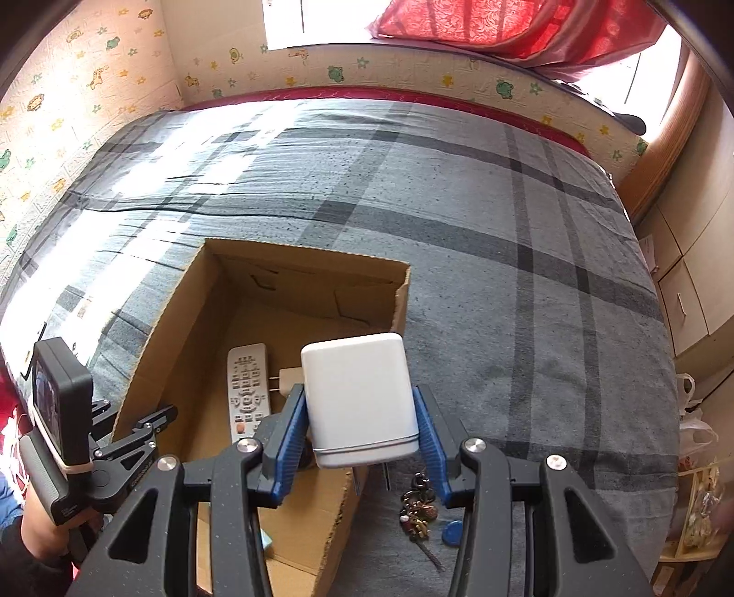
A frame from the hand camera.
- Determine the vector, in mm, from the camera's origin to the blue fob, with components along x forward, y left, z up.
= [207, -89, -210]
